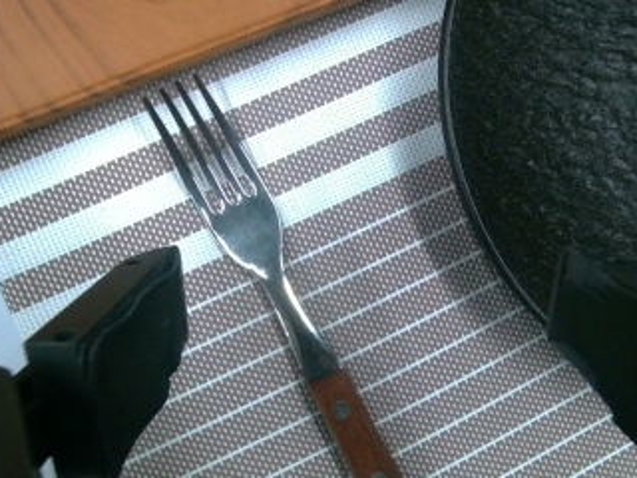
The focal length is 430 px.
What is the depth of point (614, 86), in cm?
15.4
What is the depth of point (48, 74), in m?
0.141
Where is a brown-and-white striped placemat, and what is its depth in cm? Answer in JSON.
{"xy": [484, 409], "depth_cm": 15.7}
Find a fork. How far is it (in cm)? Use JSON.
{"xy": [241, 222], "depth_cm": 14.8}
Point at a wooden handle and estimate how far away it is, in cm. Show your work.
Position in the image: (351, 423)
Opposite edges: (334, 440), (371, 420)
Size in pixels = √((371 - 334)² + (440 - 420)²) = 42 px
Actual size ≈ 1.4 cm
Distance from the camera = focal length · actual size / size in pixels = 430 · 1.4 / 42 = 14.3 cm
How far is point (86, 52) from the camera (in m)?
0.143
